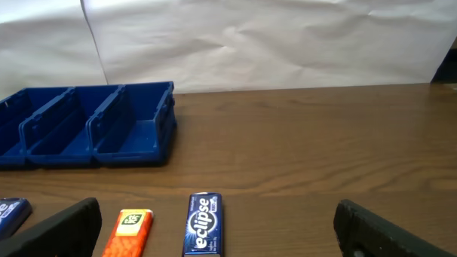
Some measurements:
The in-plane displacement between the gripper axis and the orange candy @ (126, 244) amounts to 10 centimeters to the left and 15 centimeters down.
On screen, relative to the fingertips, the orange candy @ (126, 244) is lower.
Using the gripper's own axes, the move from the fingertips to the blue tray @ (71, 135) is 28 centimeters to the left, 16 centimeters down and 31 centimeters forward.
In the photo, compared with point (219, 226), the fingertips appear higher.
